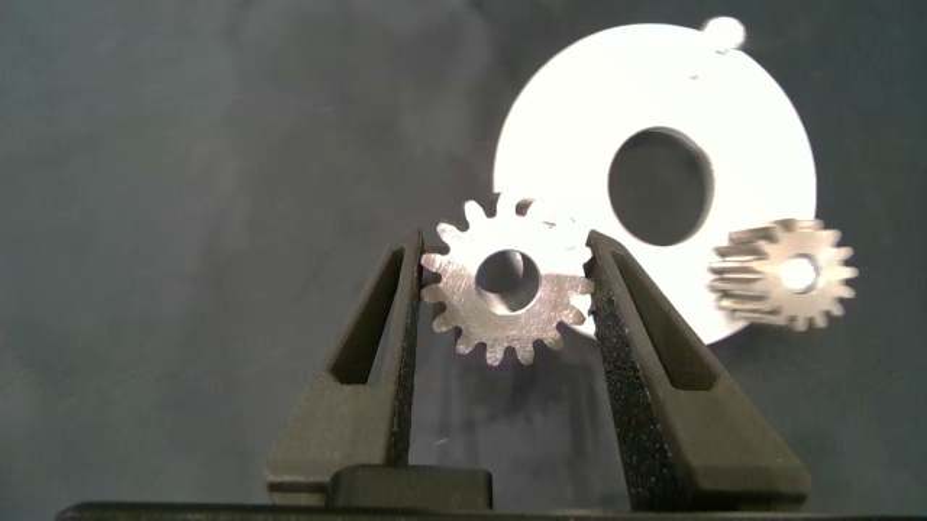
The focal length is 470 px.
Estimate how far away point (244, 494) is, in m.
0.188
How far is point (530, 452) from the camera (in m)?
0.199
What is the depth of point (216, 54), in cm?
19.2
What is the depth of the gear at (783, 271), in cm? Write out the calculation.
True size ≈ 4.0 cm
Edge pixels: (780, 325), (786, 220)
Size in the image = √((786 - 780)² + (325 - 220)²) = 105 px
Distance from the camera = focal length · true size / size in the image = 470 · 4.0 / 105 = 17.9 cm
